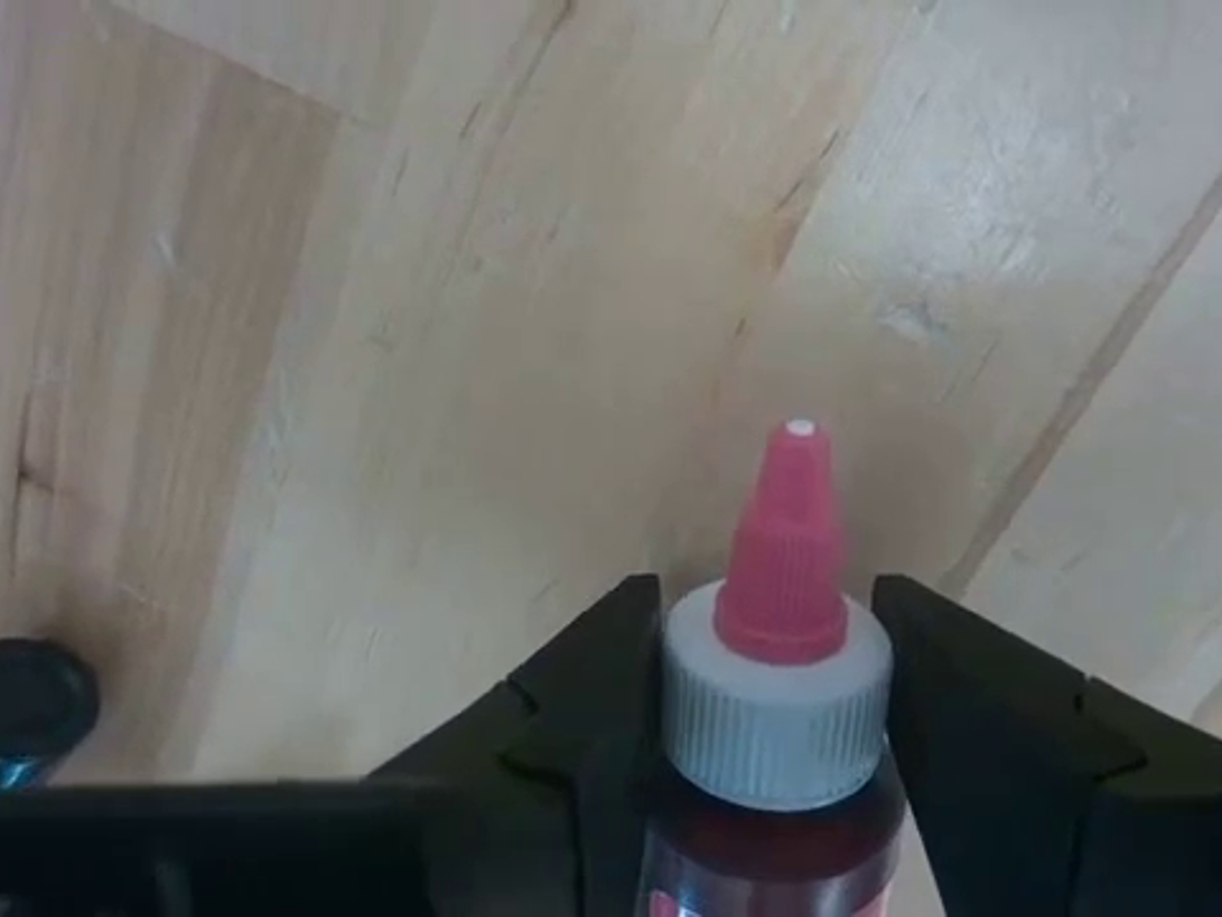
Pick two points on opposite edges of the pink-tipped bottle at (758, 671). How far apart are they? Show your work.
Physical size ~ 2.4 cm
Endpoints: (666, 663), (887, 683)
Size in the image = sqrt((887 - 666)**2 + (683 - 663)**2) = 222 px
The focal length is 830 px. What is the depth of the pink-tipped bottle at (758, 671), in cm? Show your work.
Distance = focal length * physical size / size in the image = 830 * 2.4 / 222 = 9.0 cm
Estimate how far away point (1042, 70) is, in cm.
9.1
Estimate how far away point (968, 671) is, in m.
0.077
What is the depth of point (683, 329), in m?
0.101
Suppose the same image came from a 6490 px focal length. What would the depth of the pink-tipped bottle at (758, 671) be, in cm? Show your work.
Distance = focal length * physical size / size in the image = 6490 * 2.4 / 222 = 70.2 cm
